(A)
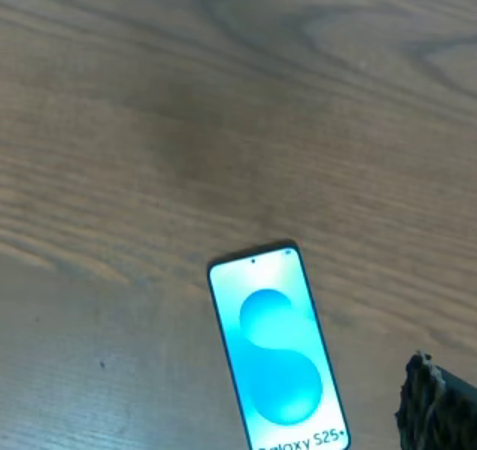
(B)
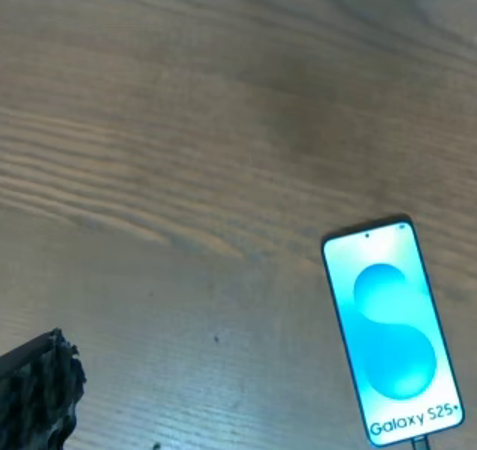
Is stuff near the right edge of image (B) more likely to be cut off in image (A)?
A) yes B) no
B
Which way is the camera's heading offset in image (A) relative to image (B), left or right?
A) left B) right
B
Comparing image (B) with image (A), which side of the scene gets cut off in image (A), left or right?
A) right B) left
B
